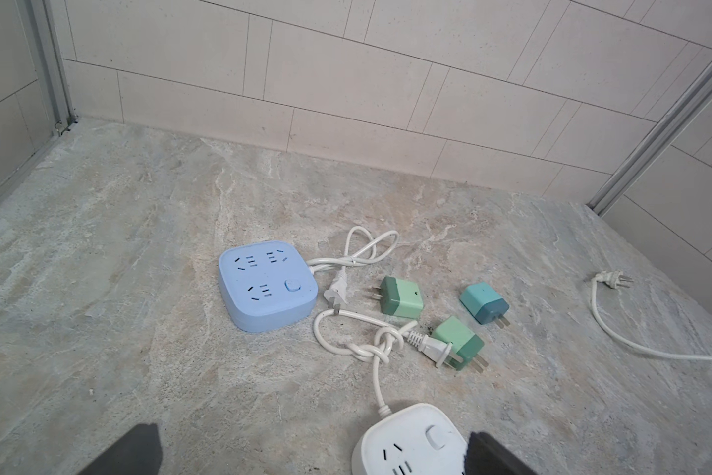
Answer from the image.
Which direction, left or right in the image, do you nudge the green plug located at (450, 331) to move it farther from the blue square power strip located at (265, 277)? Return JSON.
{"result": "right"}

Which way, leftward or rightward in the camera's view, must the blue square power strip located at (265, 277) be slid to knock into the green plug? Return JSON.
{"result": "rightward"}

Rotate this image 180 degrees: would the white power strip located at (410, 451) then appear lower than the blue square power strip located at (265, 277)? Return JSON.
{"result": "no"}

